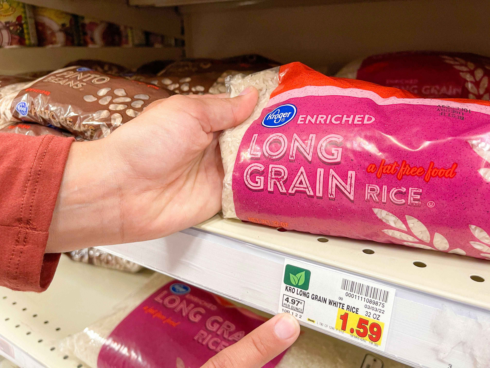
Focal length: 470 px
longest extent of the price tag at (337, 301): 6 cm
